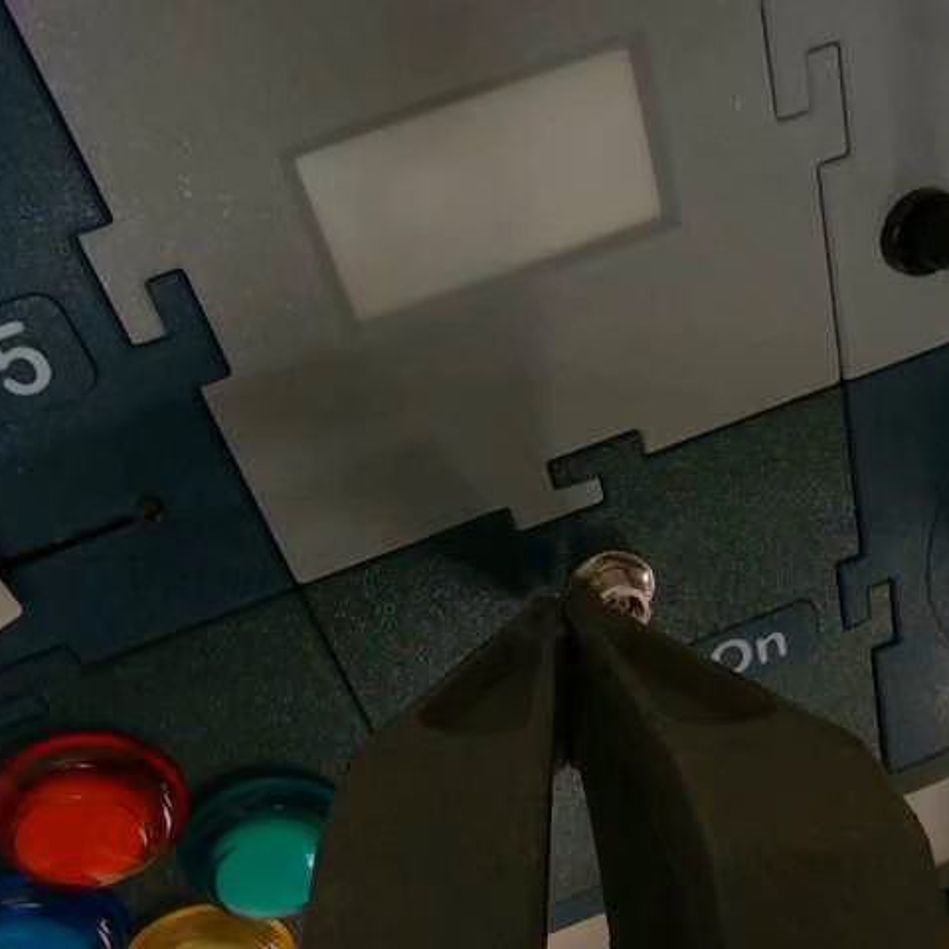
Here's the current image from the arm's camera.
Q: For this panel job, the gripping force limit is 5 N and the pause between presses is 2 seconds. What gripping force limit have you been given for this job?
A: The gripping force limit is 5 N.
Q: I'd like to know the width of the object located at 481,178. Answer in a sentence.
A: For the object located at 481,178, the width is 0.025 m.
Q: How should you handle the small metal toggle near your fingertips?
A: Flip it gently, without forcing it.
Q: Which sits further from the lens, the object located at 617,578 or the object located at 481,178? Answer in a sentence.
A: Comparing how far the object located at 481,178 and the object located at 617,578 are from the camera, the farther is the object located at 617,578.
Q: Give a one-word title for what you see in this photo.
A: Switchboard
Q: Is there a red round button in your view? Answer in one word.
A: Yes
